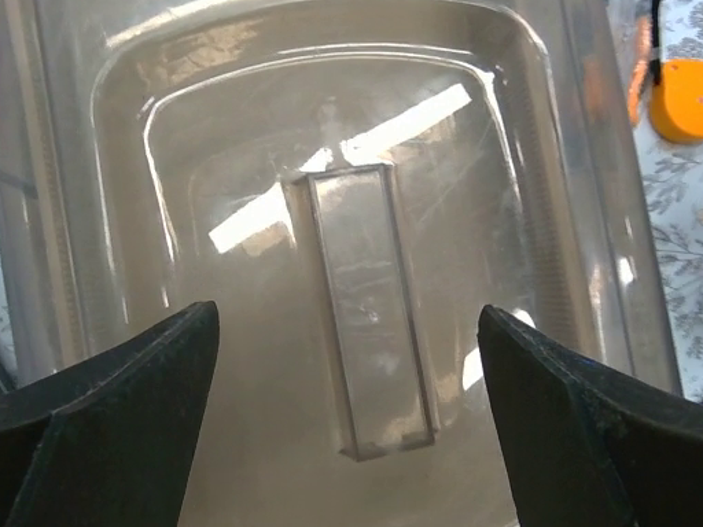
Estimate the camera's range to the point at x=492, y=319.
[a] 64 millimetres [b] 287 millimetres [c] 136 millimetres [d] 609 millimetres
-> c
From this vantage point, how far off is the point at x=437, y=209?
[a] 160 millimetres [b] 81 millimetres
-> a
Between the point at x=573, y=85 and the point at x=110, y=380, which is nearer the lens?
[a] the point at x=573, y=85 [b] the point at x=110, y=380
-> b
What's the distance from my viewpoint to the point at x=573, y=470?
[a] 126 millimetres [b] 59 millimetres [c] 86 millimetres
-> c
Compute the depth of the point at x=332, y=402 in camera coordinates.
[a] 154 millimetres [b] 261 millimetres
-> a
